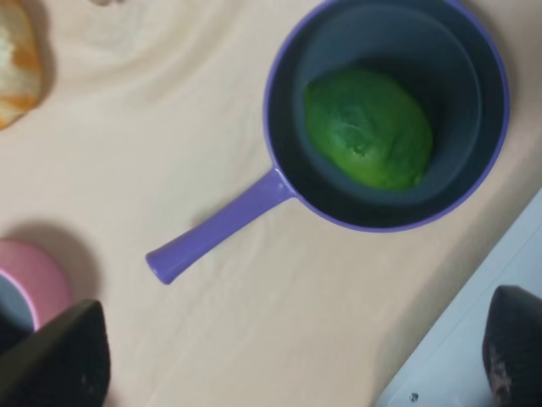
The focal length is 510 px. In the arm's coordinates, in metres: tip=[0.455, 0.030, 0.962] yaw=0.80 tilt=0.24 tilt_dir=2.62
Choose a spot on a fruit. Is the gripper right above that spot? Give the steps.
Fruit: at (366, 123)
Where the gripper would land: (298, 200)
Offset right in the image: about 0.037 m
Offset up in the image: about 0.047 m
Image right, in the arm's axes = (cos(yaw), sin(yaw)) = (cos(0.80), sin(0.80)) = (0.697, 0.717)
Image up, in the arm's axes = (-sin(yaw), cos(yaw)) = (-0.717, 0.697)
Move = offset right * image right + offset up * image up = 0.037 * (0.697, 0.717) + 0.047 * (-0.717, 0.697) = (-0.008, 0.059) m
New position = tip + move = (0.455, 0.030) + (-0.008, 0.059) = (0.447, 0.089) m
Distance to move = sqrt((-0.008)^2 + 0.059^2) = 0.060 m
Lined up (within 0.02 m)? 0.060 >= 0.02, so no
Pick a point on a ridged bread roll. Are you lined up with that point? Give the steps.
Ridged bread roll: at (19, 58)
Where the gripper would land: (298, 200)
Offset right in the image: about -0.172 m
Offset up in the image: about 0.085 m
Image right, in the arm's axes = (cos(yaw), sin(yaw)) = (cos(0.80), sin(0.80)) = (0.697, 0.717)
Image up, in the arm's axes = (-sin(yaw), cos(yaw)) = (-0.717, 0.697)
Move = offset right * image right + offset up * image up = -0.172 * (0.697, 0.717) + 0.085 * (-0.717, 0.697) = (-0.181, -0.064) m
New position = tip + move = (0.455, 0.030) + (-0.181, -0.064) = (0.274, -0.034) m
Distance to move = sqrt((-0.181)^2 + (-0.064)^2) = 0.192 m
Lined up (within 0.02 m)? 0.192 >= 0.02, so no
